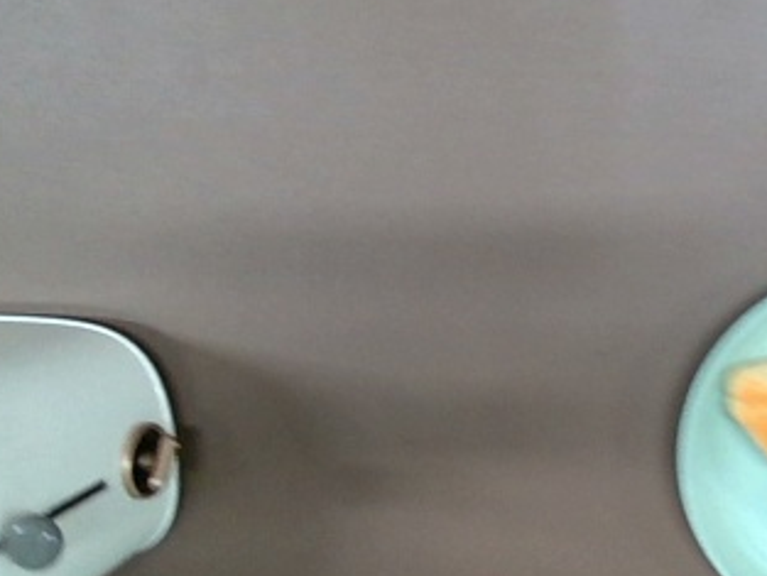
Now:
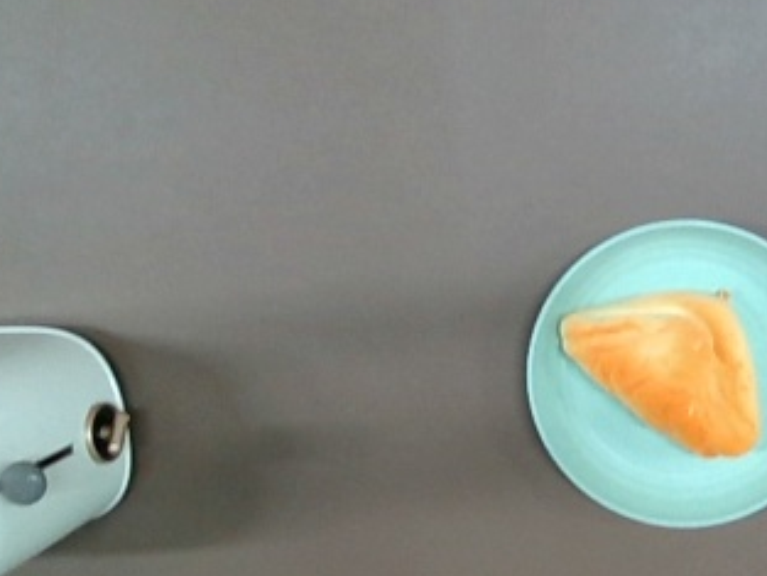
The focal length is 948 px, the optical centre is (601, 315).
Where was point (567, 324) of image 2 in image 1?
[740, 381]
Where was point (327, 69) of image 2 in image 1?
[457, 24]
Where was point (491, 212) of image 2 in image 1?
[652, 225]
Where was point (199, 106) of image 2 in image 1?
[292, 60]
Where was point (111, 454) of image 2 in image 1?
[152, 489]
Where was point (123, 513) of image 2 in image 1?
[166, 550]
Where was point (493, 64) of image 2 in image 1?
[675, 34]
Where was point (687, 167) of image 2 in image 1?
out of view
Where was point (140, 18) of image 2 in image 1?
out of view
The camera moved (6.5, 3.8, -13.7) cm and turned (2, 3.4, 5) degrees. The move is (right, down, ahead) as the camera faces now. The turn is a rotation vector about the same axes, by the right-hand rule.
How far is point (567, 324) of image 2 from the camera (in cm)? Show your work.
Same point in image 1: (740, 381)
Lens distortion: small
Corrected for the turn = (740, 381) rotated by (-2, -3.4, -5) degrees = (690, 404)
Parallax in x = 690 - 567 = 123 px
Pixels from centre = 690 - 601 = 89 px
Depth = (focal length · move right - pixels from centre · move ahead) / parallax = (948 · 6.5 - 89 · (-13.7)) / 123 = (6162 - (-1219.3)) / 123 = 7381.3 / 123 = 60.0 cm
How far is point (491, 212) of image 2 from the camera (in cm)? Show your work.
Same point in image 1: (652, 225)
Lens distortion: small
Corrected for the turn = (652, 225) rotated by (-2, -3.4, -5) degrees = (589, 257)
Parallax in x = 589 - 491 = 98 px
Pixels from centre = 589 - 601 = -12 px
Depth = (focal length · move right - pixels from centre · move ahead) / parallax = (948 · 6.5 - (-12) · (-13.7)) / 98 = (6162 - 164.4) / 98 = 5997.6 / 98 = 61.2 cm
